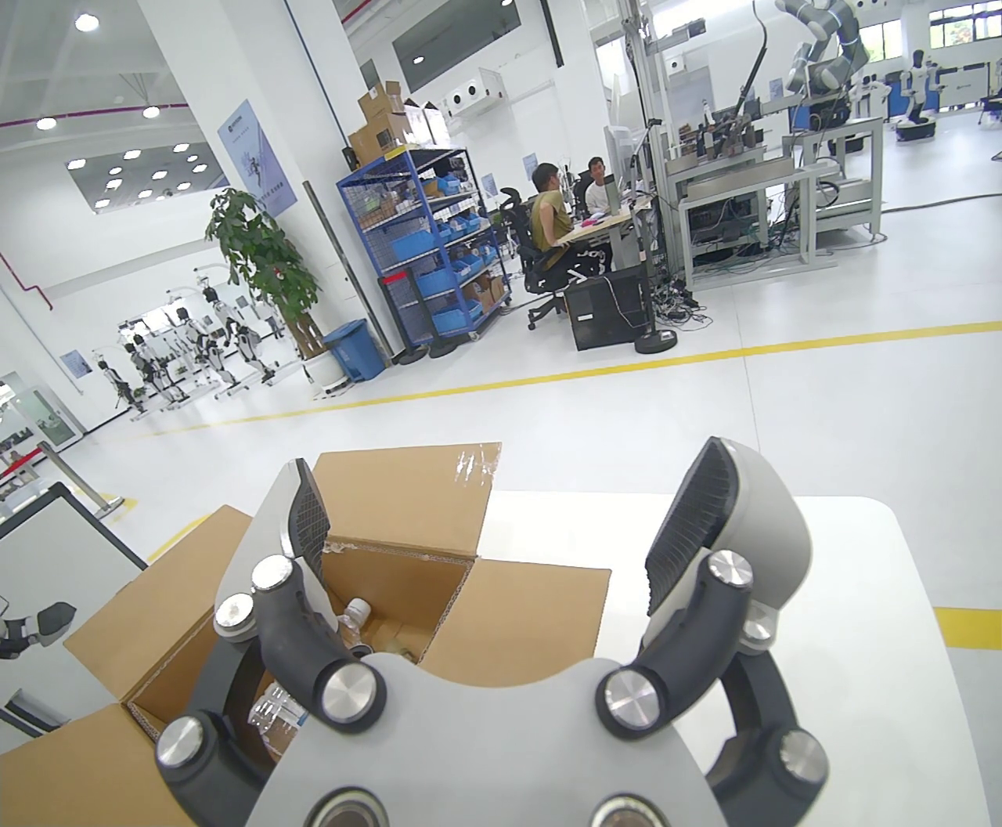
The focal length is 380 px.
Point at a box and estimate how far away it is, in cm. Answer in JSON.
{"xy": [384, 99], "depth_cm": 298.7}
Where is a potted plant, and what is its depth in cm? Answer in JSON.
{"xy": [259, 250], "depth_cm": 322.2}
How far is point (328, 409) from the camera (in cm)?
341.1
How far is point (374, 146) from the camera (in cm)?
316.3
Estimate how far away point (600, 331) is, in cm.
260.1
